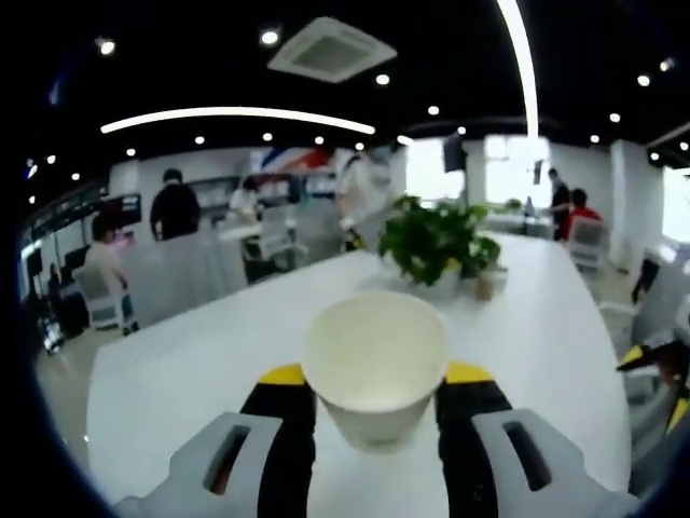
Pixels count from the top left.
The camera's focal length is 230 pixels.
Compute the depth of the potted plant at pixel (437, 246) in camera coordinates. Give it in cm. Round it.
Around 57 centimeters
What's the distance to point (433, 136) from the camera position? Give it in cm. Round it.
Around 482 centimeters
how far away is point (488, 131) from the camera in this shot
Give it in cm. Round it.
Around 411 centimeters
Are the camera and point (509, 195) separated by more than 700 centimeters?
No
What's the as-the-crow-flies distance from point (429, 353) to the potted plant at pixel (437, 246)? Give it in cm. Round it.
Around 51 centimeters
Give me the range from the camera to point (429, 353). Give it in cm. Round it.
Around 8 centimeters
